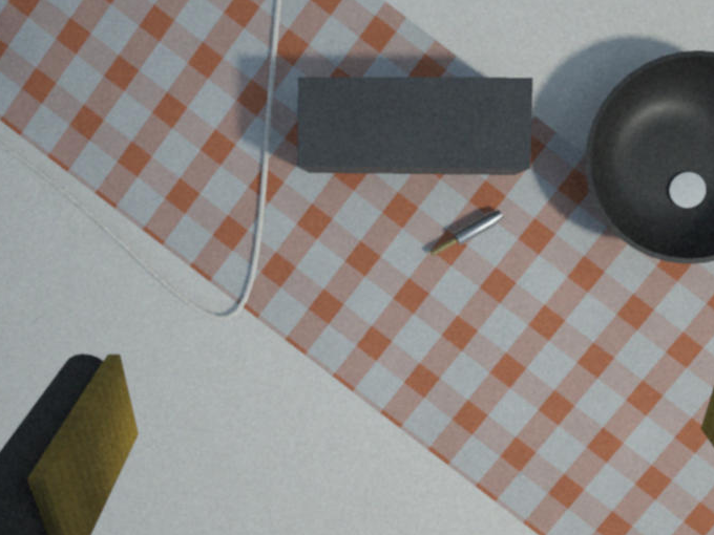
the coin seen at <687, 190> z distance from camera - 14.0 inches
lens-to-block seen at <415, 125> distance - 12.9 inches
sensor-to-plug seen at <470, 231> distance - 14.3 inches
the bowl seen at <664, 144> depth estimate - 14.0 inches
